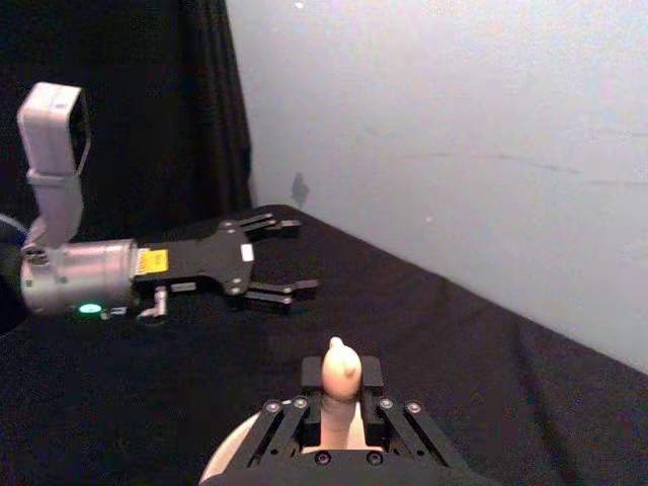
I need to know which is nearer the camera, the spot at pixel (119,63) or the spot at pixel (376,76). the spot at pixel (376,76)
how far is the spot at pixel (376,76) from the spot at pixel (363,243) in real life approximately 10.2 inches
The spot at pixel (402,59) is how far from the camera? approximately 20.0 inches
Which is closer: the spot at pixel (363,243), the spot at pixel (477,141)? the spot at pixel (477,141)
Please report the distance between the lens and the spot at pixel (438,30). approximately 17.9 inches
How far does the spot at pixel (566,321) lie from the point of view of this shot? approximately 16.8 inches
